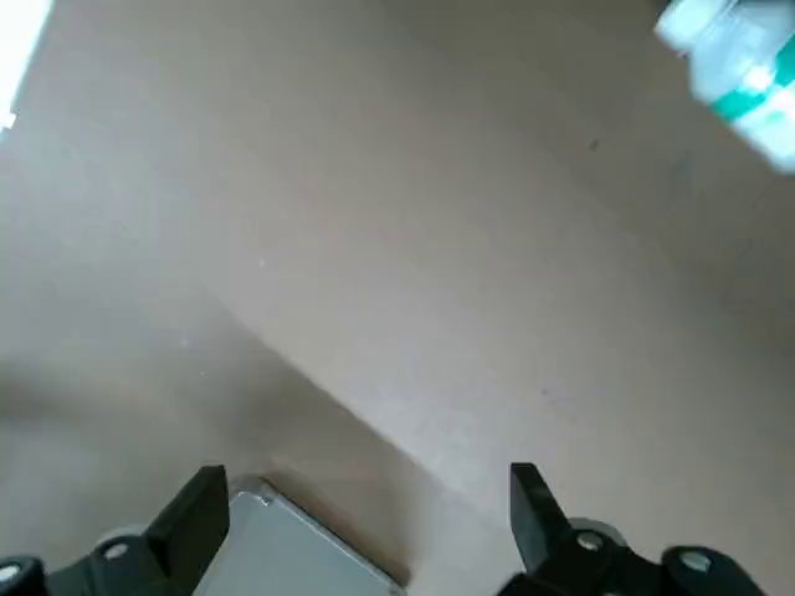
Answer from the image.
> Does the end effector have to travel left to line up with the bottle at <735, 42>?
No.
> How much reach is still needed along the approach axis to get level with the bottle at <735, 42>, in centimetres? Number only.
8.4
